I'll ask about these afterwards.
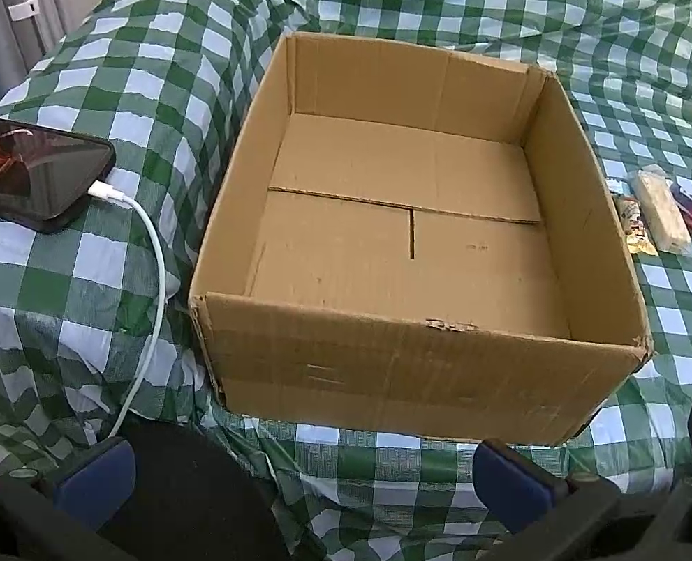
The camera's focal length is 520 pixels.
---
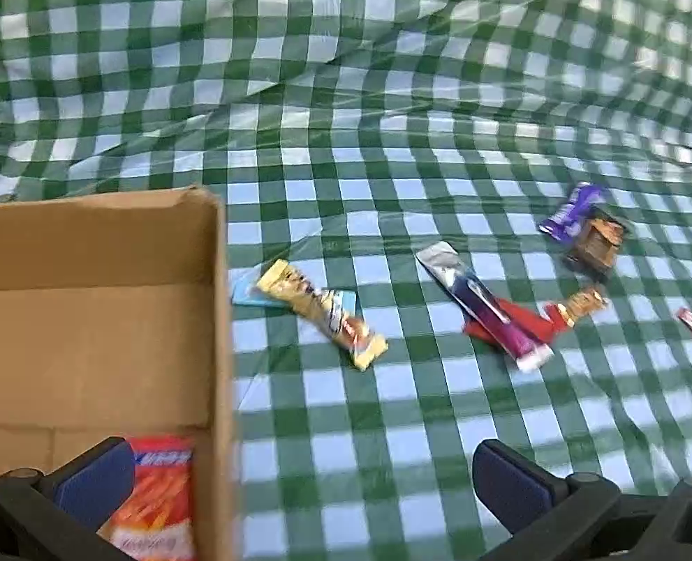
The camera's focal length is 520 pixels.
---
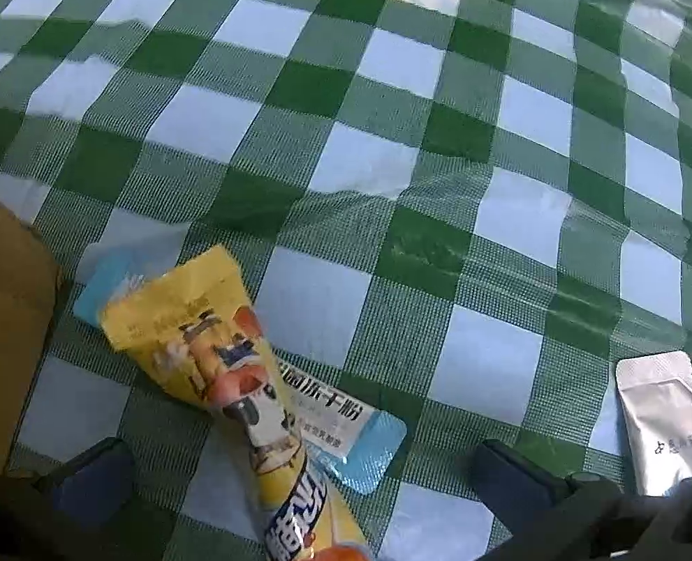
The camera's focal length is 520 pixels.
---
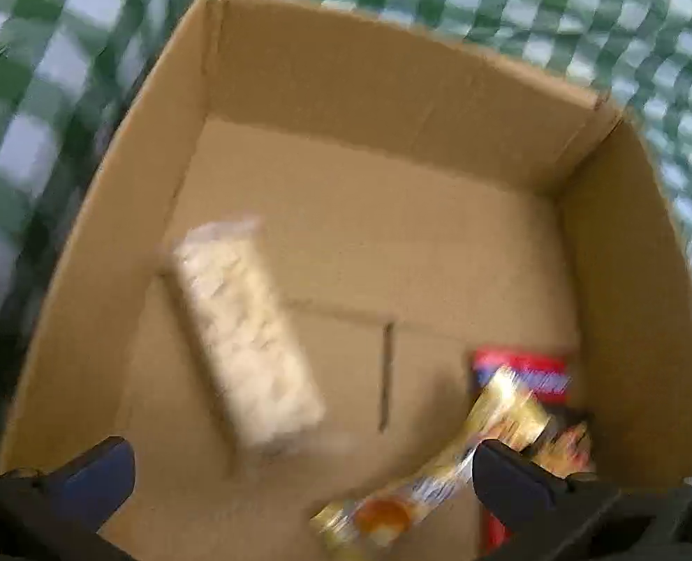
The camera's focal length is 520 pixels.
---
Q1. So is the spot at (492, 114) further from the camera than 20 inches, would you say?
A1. nope

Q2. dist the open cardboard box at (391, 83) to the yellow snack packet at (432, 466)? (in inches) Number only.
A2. 8.8

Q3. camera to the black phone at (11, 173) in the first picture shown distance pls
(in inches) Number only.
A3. 10.7

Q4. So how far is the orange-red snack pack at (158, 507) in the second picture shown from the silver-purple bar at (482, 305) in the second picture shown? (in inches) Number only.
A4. 12.7

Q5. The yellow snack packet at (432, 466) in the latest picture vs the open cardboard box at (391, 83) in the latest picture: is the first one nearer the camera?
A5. yep

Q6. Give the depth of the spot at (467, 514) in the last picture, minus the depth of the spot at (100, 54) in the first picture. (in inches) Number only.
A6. -5.5

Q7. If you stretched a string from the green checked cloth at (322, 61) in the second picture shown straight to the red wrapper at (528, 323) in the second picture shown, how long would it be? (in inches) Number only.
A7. 14.0

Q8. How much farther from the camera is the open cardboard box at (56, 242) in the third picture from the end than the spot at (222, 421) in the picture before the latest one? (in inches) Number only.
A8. 8.7

